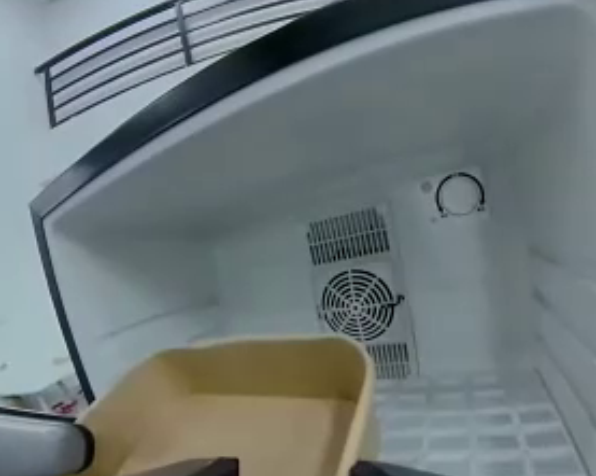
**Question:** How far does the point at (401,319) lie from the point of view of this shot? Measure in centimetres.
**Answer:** approximately 32.9 centimetres

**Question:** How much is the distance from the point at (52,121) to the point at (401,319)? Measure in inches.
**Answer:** approximately 155.9 inches

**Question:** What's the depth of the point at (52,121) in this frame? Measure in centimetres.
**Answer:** approximately 294.5 centimetres

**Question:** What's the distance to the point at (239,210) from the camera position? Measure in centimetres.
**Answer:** approximately 39.3 centimetres

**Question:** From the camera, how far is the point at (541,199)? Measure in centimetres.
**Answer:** approximately 20.9 centimetres

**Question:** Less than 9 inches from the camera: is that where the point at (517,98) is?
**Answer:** yep

